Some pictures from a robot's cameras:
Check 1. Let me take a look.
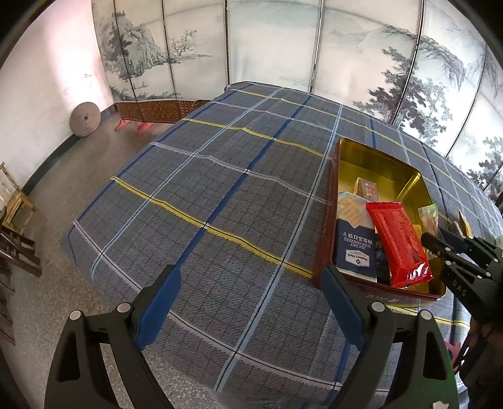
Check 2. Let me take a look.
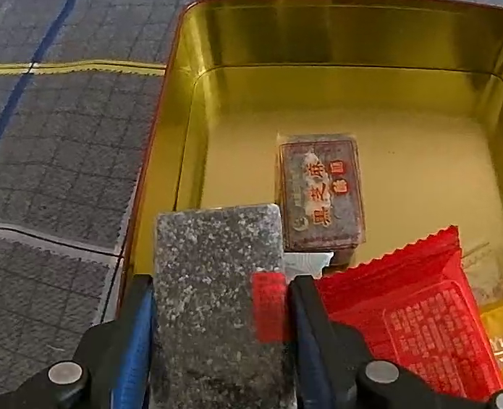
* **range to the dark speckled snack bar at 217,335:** 10.2cm
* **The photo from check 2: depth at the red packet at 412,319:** 11.5cm
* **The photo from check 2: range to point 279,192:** 17.3cm
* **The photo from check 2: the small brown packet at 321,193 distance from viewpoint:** 16.7cm
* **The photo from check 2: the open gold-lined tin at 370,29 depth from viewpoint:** 19.9cm
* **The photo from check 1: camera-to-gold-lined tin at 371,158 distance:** 28.3cm
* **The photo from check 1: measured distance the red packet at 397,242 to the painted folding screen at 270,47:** 110.0cm
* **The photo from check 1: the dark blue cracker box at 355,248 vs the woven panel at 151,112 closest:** the dark blue cracker box
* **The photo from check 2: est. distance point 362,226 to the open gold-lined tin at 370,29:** 10.1cm
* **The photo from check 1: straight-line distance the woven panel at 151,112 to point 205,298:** 180.1cm
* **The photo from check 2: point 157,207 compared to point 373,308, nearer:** point 373,308
